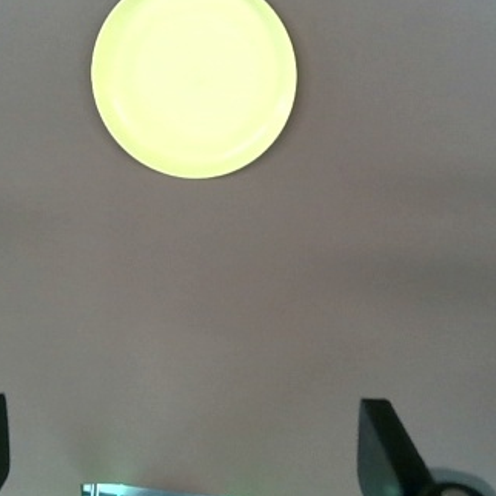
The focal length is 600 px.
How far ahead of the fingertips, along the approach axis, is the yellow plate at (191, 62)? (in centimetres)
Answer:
40 centimeters
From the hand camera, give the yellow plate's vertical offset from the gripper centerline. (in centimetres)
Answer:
up: 14 centimeters
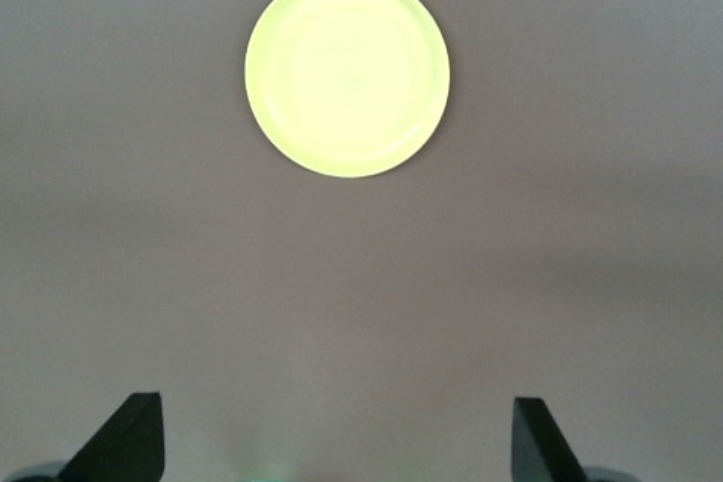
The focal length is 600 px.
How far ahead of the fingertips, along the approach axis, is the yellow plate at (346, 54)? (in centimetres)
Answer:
40 centimeters
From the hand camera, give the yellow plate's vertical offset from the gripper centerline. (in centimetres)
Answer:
up: 14 centimeters
